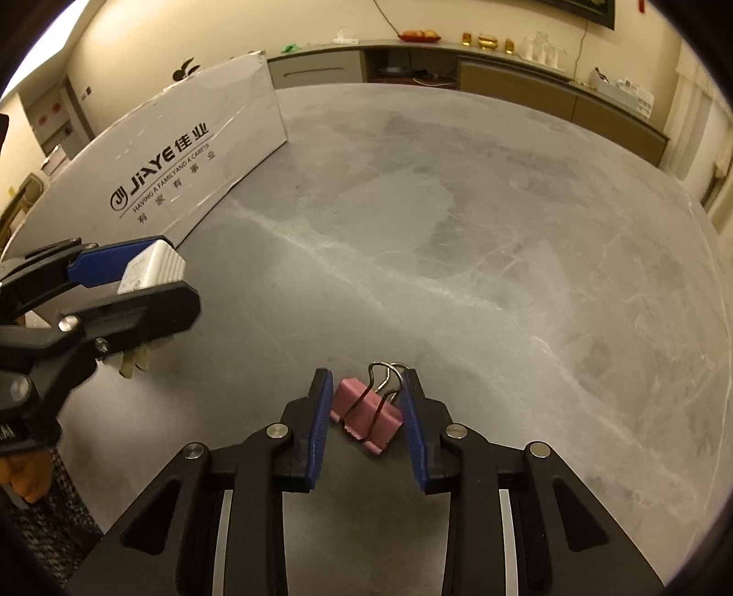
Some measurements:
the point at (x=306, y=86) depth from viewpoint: 44.7 cm
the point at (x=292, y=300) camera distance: 16.4 cm
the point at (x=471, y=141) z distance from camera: 25.2 cm
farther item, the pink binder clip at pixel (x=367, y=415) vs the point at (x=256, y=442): The pink binder clip at pixel (x=367, y=415)
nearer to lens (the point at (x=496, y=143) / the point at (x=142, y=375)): The point at (x=142, y=375)
